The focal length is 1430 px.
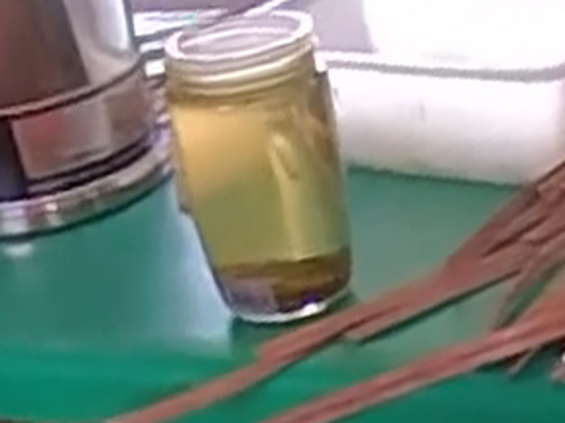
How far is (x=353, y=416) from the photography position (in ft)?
2.131

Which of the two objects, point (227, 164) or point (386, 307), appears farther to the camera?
point (227, 164)

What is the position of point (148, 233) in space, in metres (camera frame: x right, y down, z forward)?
(-0.075, 0.012, 0.828)

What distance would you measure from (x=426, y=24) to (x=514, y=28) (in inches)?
2.54

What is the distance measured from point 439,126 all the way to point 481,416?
0.249 metres

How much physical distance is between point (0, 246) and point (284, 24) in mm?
261

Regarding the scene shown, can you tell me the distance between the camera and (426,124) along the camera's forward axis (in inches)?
32.76

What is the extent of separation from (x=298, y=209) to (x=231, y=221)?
4.5 centimetres

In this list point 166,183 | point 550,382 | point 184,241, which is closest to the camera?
point 550,382

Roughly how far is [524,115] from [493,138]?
0.098 feet

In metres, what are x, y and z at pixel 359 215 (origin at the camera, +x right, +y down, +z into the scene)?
(0.044, 0.002, 0.823)

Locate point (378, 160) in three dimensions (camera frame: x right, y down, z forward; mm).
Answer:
(58, -31, 859)

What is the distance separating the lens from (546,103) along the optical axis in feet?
2.581

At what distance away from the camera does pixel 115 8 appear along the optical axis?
108.9 centimetres

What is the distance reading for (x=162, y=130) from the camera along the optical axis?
0.876 meters

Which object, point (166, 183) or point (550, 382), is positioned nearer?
point (550, 382)

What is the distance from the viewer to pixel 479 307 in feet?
2.250

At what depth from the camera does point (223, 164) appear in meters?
0.909

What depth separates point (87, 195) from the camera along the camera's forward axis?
860mm

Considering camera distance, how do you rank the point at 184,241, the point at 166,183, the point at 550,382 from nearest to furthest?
the point at 550,382 → the point at 184,241 → the point at 166,183

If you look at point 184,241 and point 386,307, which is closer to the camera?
point 386,307

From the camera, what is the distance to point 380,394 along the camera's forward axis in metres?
0.639

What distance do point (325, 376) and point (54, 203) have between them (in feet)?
0.828
